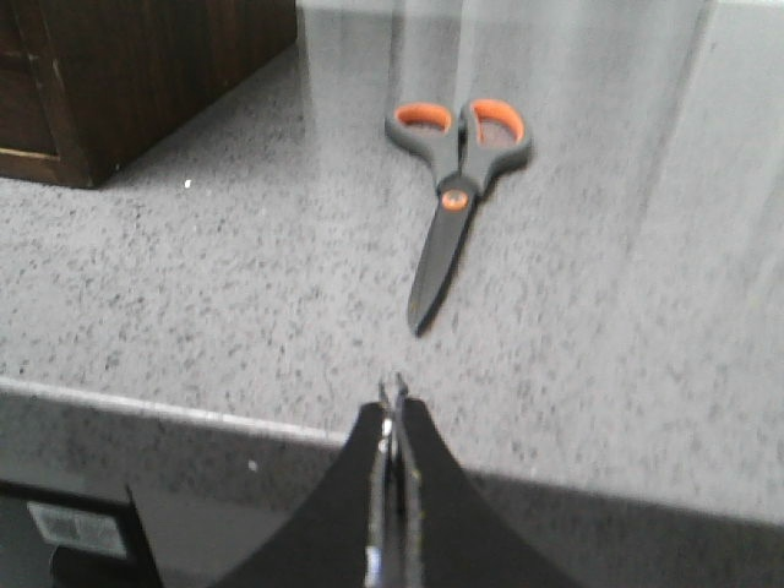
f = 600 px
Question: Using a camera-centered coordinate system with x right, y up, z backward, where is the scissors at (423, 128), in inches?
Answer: (0.6, 3.5, -13.7)

